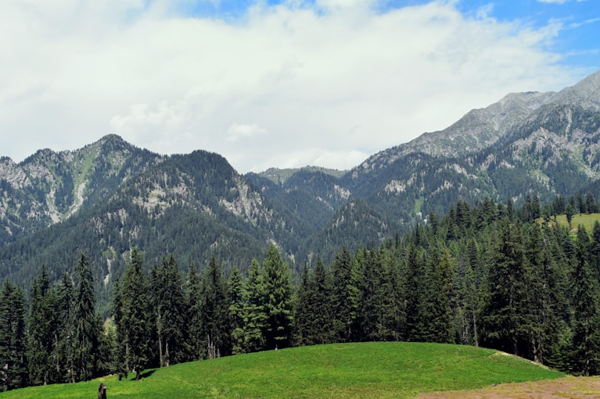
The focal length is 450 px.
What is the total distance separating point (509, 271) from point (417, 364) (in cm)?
2553

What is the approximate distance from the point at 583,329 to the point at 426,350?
91.9ft

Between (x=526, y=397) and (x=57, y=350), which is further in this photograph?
(x=57, y=350)

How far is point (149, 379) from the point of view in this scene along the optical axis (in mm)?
61434

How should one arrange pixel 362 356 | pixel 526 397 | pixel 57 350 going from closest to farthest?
pixel 526 397, pixel 362 356, pixel 57 350

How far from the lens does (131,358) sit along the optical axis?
2727 inches

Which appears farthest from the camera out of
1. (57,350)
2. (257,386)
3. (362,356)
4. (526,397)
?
(57,350)

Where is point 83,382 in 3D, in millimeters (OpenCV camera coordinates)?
(-31354, 26614, 62877)

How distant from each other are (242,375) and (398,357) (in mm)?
21446

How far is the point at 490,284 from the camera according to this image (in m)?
77.5

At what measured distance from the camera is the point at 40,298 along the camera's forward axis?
77.3m

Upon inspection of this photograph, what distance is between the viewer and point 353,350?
66.2 meters

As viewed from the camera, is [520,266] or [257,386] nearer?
[257,386]

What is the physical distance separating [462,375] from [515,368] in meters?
9.62

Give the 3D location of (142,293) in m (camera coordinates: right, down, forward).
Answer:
(-27.24, 16.44, 76.25)

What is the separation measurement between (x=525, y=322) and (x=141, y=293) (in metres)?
62.5

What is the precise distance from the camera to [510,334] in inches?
2772

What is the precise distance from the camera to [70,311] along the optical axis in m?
74.6

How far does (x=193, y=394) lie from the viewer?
50.5 meters

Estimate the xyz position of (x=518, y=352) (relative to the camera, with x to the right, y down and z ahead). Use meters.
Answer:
(34.94, 24.69, 72.19)

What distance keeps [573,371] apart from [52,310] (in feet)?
289

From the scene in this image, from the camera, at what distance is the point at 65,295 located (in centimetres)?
7704
